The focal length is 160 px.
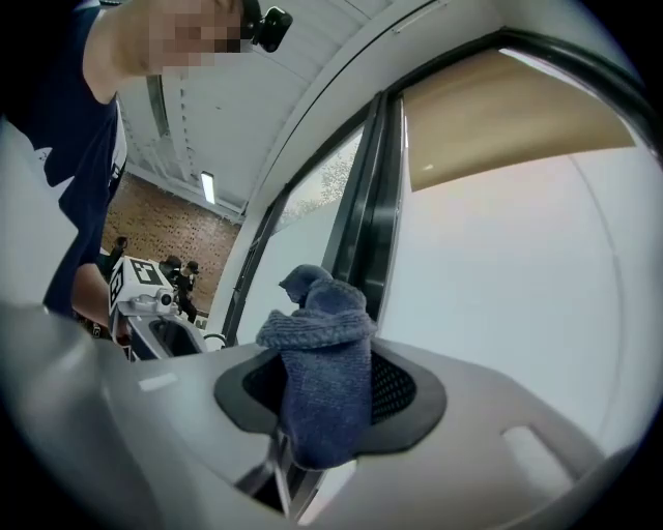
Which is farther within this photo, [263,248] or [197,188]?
[197,188]

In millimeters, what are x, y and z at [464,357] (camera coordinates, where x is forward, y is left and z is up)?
(167, -197, -144)

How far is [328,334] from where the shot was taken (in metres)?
0.077

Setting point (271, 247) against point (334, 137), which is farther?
point (271, 247)

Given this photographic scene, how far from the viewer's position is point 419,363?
2.60 inches

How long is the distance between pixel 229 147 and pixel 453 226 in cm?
257.2

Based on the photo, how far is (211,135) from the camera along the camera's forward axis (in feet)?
4.605

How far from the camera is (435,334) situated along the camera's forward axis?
216 millimetres

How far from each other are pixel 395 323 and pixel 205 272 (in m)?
4.145

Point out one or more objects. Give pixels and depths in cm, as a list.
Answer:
- dark blue cloth (321, 382): 7.3 cm

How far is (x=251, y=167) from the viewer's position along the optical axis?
77.22 inches

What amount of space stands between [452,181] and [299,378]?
427 mm

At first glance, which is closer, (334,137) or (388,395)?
(388,395)

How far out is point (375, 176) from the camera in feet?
1.513

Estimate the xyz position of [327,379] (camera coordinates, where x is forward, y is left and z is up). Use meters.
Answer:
(0.073, 0.002, -0.065)

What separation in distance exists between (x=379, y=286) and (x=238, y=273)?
104.97 inches

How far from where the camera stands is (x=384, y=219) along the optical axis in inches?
15.32

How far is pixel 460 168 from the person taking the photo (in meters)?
0.257
